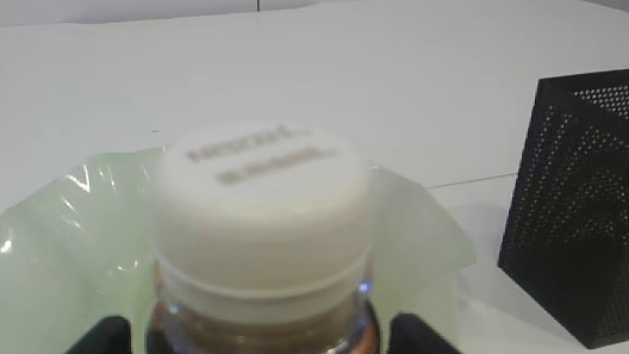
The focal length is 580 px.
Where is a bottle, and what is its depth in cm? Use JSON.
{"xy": [262, 331], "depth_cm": 7.8}
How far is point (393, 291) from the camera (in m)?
0.280
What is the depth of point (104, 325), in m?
0.113
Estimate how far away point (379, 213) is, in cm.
30.9
